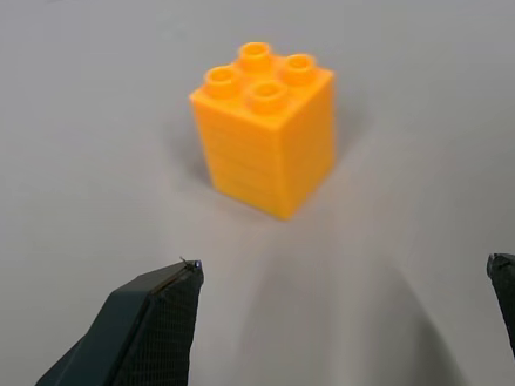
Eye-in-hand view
Operator: Is the width of the yellow-orange cube above 80 millimeters?
Robot: Nope
